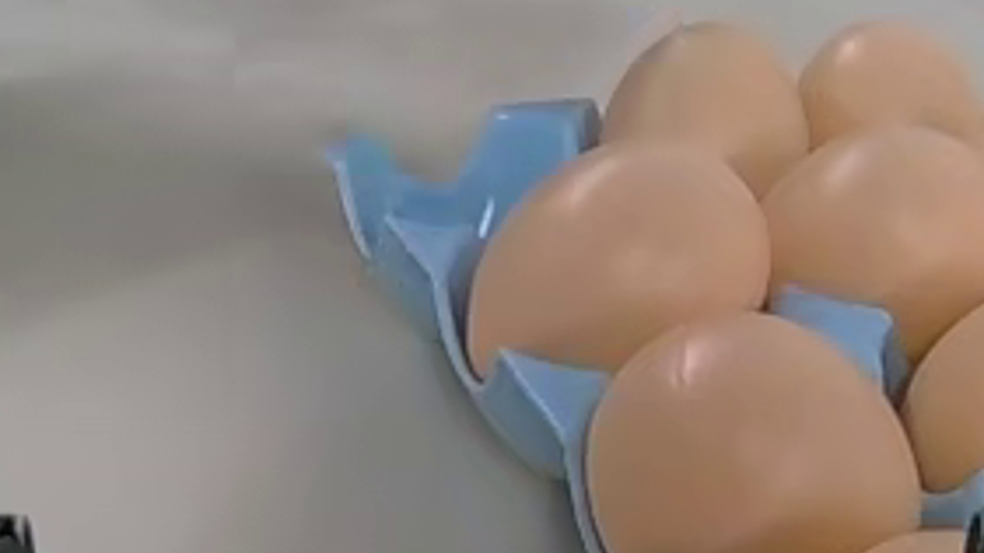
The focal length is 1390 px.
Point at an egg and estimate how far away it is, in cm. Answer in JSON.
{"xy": [744, 456], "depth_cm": 17.0}
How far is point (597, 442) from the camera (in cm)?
18.4
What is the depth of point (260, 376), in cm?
24.7
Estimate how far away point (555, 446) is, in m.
0.199
